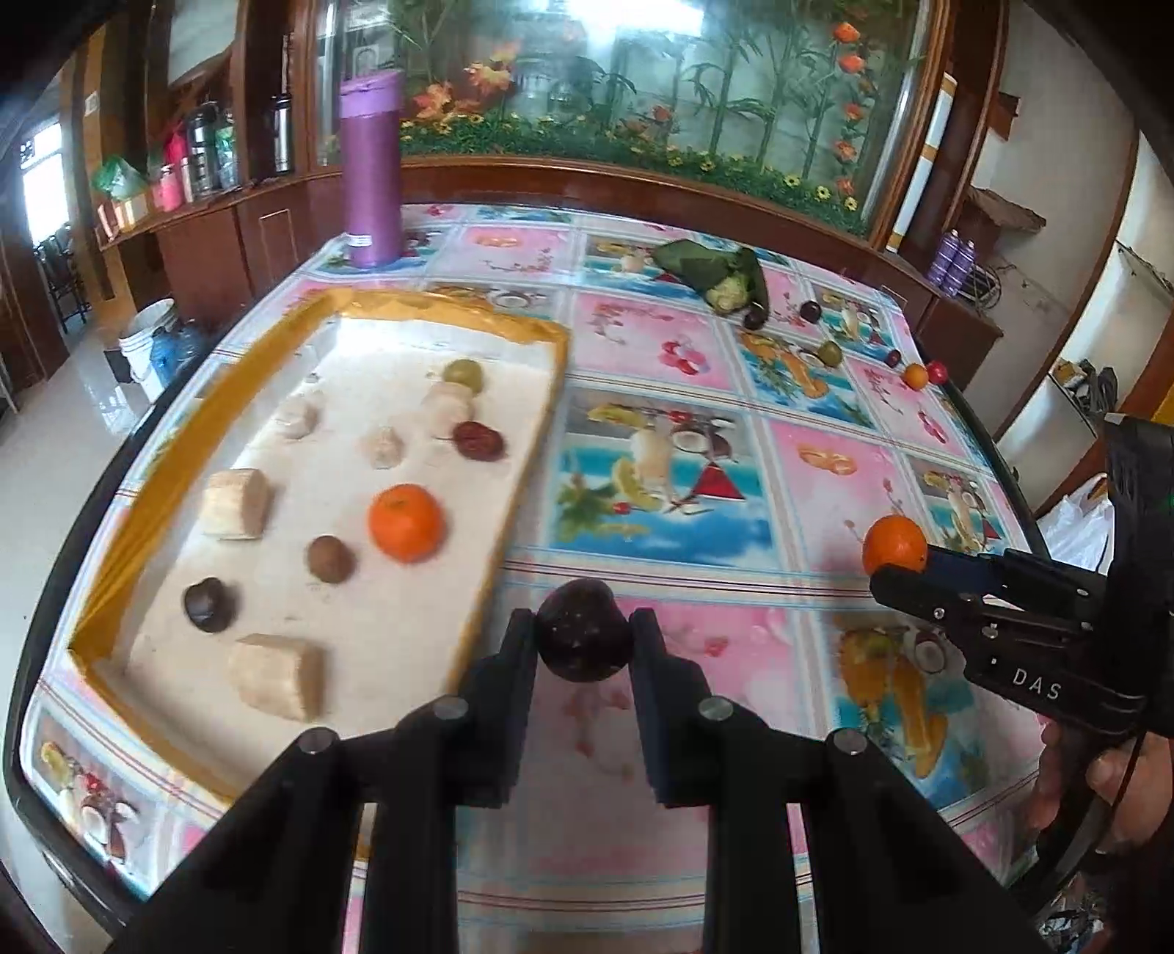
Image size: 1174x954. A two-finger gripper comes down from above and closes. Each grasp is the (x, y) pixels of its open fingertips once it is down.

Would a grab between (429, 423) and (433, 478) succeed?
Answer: No

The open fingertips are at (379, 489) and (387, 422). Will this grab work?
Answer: Yes

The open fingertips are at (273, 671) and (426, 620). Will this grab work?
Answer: No

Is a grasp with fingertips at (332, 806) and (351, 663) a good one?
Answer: No

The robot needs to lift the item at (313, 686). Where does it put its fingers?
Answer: [[263, 599], [319, 779]]

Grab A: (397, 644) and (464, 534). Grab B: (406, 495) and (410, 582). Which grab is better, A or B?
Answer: B

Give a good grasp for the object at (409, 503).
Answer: [[351, 549], [466, 520]]

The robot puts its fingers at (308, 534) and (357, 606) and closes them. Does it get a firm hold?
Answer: Yes

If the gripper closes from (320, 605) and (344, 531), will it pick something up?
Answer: Yes

